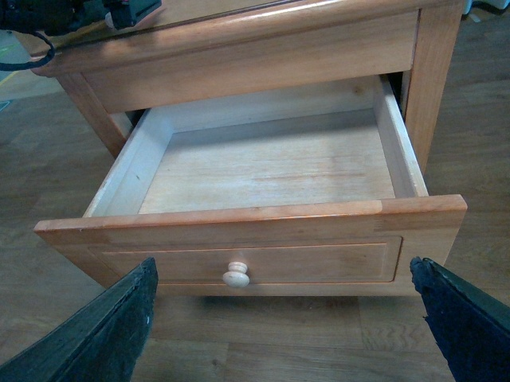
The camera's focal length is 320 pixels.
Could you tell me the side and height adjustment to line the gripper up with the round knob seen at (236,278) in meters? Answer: 0.026 metres left and 0.141 metres down.
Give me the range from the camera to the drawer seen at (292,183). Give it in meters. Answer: About 0.412 metres.
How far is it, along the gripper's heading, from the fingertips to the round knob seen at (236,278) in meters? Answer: About 0.136 metres.
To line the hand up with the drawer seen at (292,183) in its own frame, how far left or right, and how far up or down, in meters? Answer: 0.039 metres right and 0.124 metres down.
